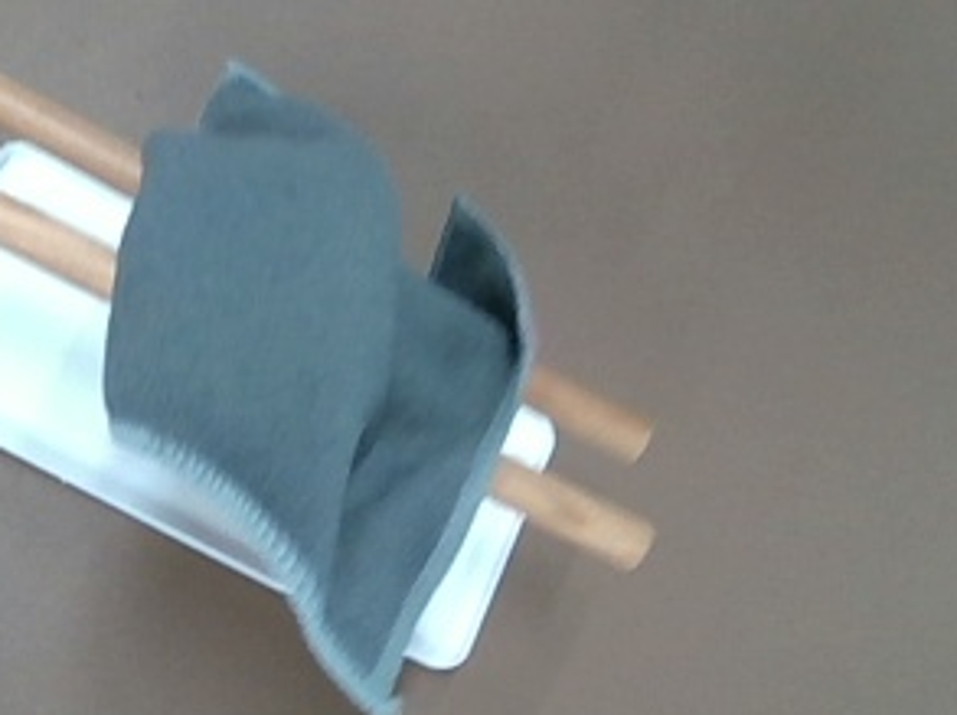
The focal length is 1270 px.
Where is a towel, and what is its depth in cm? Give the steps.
Location: (331, 386)
Edge pixels: (111, 315), (491, 465)
Apparent size = sqrt((491 - 111)^2 + (465 - 315)^2) = 409 px
True size: about 10.8 cm
Depth = focal length * true size / apparent size = 1270 * 10.8 / 409 = 33.5 cm
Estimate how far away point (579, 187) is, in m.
0.54
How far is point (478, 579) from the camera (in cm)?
47.5
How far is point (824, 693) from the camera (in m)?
0.50
